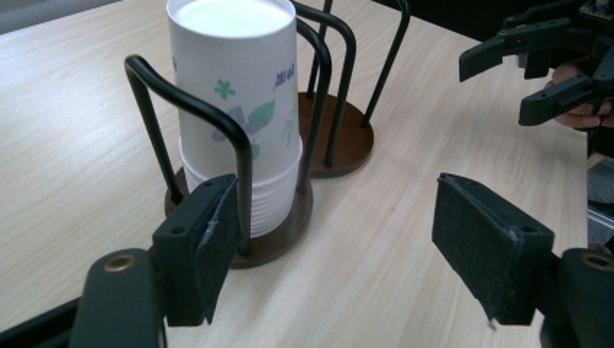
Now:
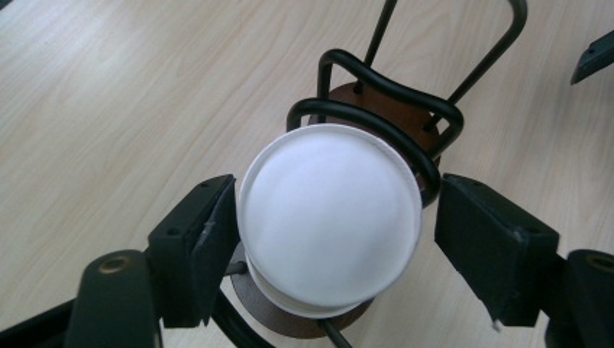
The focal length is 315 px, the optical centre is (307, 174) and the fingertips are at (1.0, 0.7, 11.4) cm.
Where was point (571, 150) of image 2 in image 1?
[487, 161]
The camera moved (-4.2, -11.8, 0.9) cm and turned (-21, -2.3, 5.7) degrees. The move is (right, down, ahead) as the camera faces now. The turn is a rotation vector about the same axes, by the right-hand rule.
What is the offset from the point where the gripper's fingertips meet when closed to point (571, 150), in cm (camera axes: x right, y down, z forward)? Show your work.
Match in image 1: (487, 161)
Lens distortion: small
Without the rotation = (487, 161) rotated by (21, 2.3, -5.7) degrees = (515, 14)
Parallax in y = 14 − 150 = -136 px
Pixels from centre = 14 − 174 = -160 px
Depth = (focal length × move down − pixels from centre × move ahead) ÷ parallax = (315 × (-11.8) − (-160) × 0.9) ÷ (-136) = (-3717 − (-144)) ÷ (-136) = -3573 ÷ (-136) = 26.3 cm
Right of the camera ≈ 22.3 cm
Down from the camera ≈ -2.0 cm
From the fingertips = (right, down, depth) − fingertips = (22.3, -2.0, 26.3) − (1.0, 0.7, 11.4) = (21.3, -2.7, 14.9) cm
Between the fingers? no
